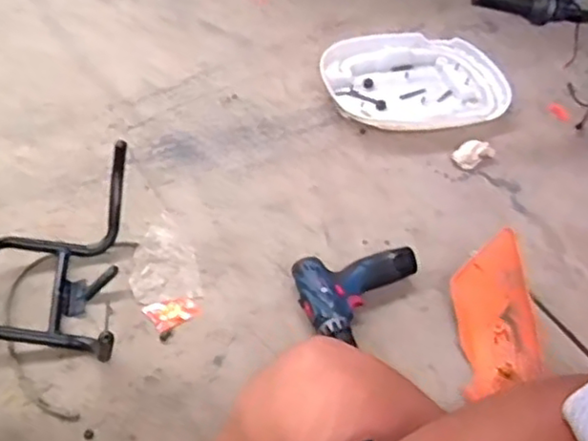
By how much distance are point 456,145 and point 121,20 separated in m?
0.72

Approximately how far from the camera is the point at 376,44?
4.327 ft

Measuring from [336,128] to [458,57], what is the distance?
0.32 metres

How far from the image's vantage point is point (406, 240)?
104.4 cm

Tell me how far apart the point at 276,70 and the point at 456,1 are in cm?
48.8

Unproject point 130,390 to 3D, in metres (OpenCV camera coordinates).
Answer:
(-0.212, 0.220, 0.815)

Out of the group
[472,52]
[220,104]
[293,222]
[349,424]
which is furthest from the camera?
[472,52]

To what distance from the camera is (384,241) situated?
40.74 inches

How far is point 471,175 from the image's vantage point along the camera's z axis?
1.16 m

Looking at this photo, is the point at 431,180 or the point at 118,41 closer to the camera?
the point at 431,180

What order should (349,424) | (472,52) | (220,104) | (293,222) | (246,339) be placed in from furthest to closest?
(472,52) → (220,104) → (293,222) → (246,339) → (349,424)

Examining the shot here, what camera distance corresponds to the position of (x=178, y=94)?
1.23 m

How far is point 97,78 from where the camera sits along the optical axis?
1227 millimetres

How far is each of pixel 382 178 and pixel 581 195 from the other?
1.150 ft

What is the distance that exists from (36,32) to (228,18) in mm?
390

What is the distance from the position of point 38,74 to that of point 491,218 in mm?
856

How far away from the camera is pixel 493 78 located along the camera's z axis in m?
1.32

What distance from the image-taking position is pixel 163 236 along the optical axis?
3.247ft

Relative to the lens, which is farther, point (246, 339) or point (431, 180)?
point (431, 180)

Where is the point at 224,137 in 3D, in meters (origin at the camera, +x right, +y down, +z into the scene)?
(-0.124, -0.144, 1.169)

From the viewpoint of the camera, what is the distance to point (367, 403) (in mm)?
392

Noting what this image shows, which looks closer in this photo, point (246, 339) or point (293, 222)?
point (246, 339)

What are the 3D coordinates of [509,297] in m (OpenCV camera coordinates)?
(0.307, 0.112, 0.948)
